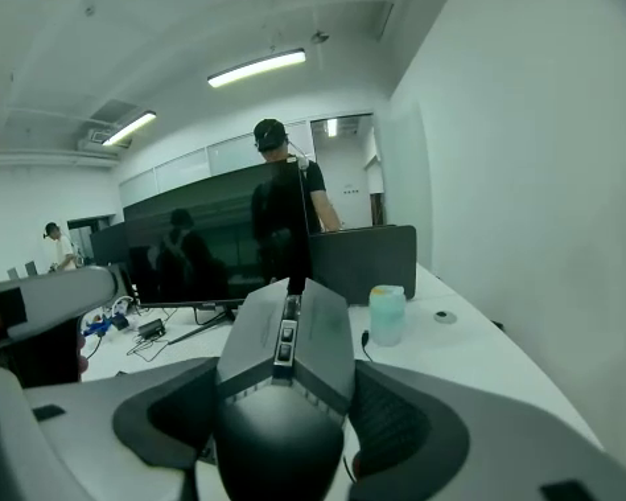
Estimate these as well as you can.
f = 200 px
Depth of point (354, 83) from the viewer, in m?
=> 2.33 m
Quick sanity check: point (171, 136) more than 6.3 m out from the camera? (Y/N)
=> N
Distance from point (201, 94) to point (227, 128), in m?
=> 0.82 m
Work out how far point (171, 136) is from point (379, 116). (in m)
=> 3.28 m
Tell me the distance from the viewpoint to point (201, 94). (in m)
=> 2.46 m
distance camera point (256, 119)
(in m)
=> 2.56 m
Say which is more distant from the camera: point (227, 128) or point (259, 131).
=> Point (227, 128)
